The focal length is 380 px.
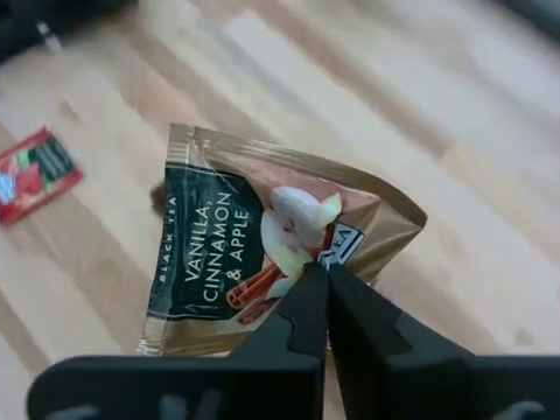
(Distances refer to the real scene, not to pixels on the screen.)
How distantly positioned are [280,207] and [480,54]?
41.7 cm

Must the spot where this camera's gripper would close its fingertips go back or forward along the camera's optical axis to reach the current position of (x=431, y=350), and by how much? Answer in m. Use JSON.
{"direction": "back", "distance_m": 0.050}

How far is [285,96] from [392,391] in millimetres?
359

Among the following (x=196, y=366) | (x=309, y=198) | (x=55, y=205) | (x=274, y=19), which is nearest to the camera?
(x=196, y=366)

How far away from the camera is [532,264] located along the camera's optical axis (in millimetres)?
321

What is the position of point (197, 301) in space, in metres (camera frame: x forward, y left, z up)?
(0.105, 0.023, -0.025)

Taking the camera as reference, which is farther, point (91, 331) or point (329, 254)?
point (91, 331)

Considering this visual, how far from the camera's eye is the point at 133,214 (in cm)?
33.0

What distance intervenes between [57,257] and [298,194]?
0.285m

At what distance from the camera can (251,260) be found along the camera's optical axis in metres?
0.107

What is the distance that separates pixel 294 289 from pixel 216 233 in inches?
1.21

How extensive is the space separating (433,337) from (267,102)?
1.130 feet

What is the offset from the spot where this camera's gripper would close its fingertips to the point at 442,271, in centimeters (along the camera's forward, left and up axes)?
(20.8, -12.5, -3.3)

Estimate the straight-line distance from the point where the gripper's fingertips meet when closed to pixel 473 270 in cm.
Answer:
26.0

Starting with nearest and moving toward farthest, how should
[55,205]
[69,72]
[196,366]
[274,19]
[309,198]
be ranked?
[196,366] → [309,198] → [55,205] → [69,72] → [274,19]

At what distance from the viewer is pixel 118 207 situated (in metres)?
0.332

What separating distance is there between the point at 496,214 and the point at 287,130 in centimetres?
20.9

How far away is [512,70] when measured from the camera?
1.329 ft

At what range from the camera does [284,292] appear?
0.110m

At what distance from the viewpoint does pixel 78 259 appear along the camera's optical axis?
0.313 meters

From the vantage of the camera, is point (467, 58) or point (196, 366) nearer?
point (196, 366)

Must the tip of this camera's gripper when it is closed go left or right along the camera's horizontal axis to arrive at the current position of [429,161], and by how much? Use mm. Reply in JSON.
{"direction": "right", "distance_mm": 130}

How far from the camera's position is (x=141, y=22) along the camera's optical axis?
419mm

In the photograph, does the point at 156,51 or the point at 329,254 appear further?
the point at 156,51

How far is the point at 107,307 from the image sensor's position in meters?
0.299

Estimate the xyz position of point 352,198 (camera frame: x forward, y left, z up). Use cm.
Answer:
(10.3, -2.0, 0.3)

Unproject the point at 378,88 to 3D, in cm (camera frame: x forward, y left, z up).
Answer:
(39.1, -10.3, 12.7)
